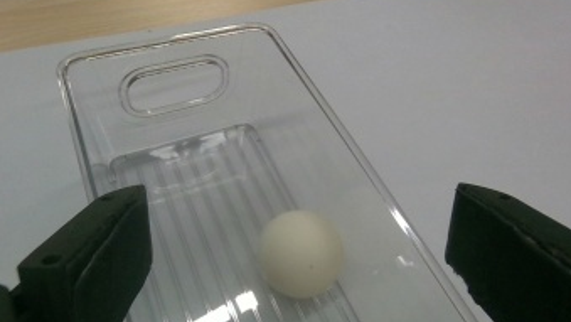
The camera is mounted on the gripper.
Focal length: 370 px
For my lab report, what is the width of the white ball, in cm? -> 3.7cm
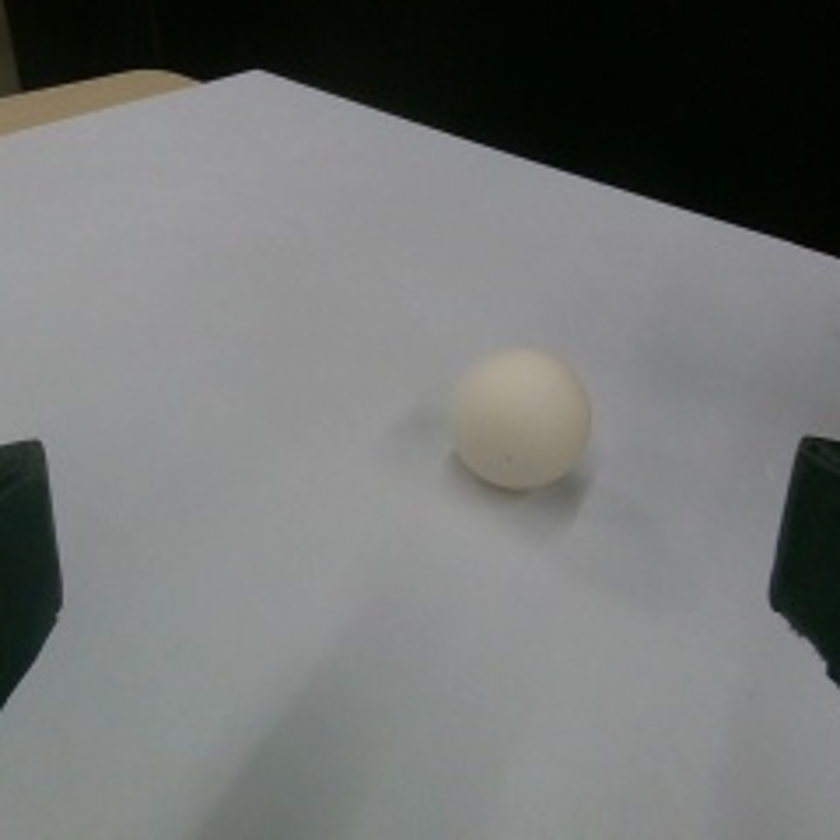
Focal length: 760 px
For my lab report, what is the width of the ball, in cm? -> 3.9cm
